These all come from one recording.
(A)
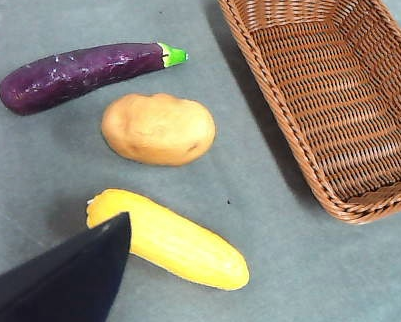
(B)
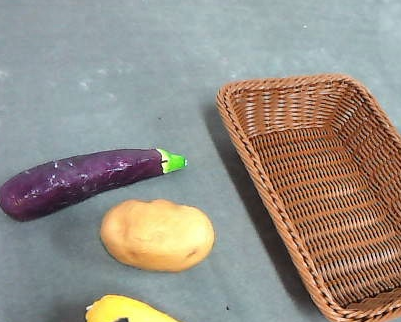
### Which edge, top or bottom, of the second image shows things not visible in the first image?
Top.

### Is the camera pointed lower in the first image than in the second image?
Yes.

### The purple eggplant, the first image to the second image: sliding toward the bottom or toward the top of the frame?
Toward the bottom.

